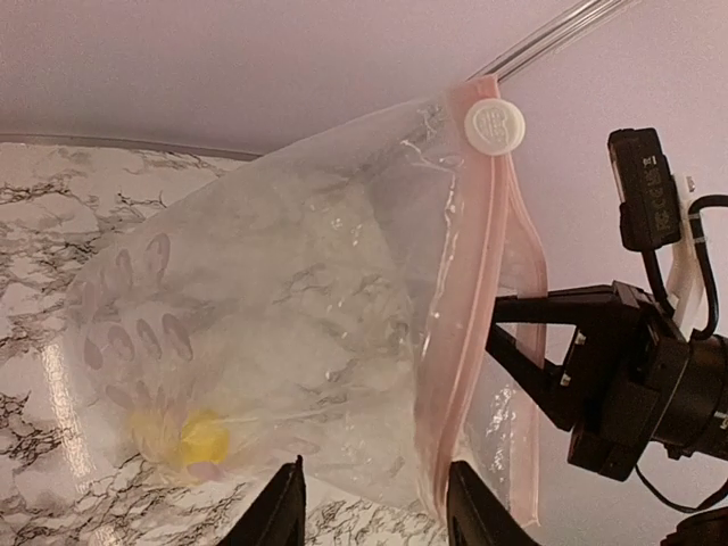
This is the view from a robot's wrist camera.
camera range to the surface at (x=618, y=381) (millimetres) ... 128
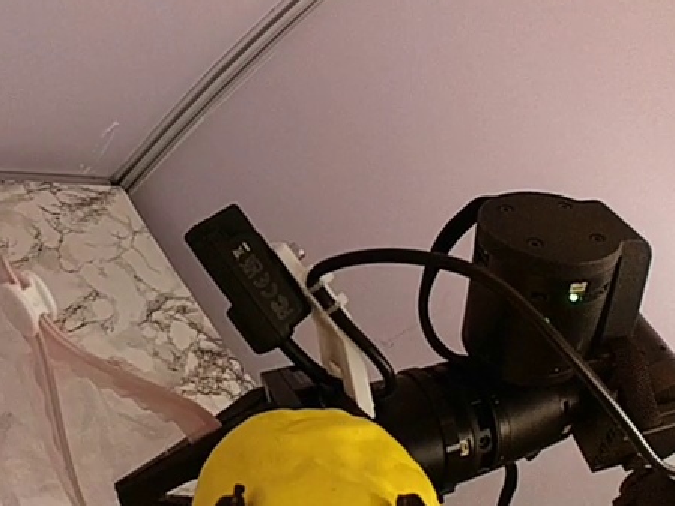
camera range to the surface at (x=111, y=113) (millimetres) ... 623
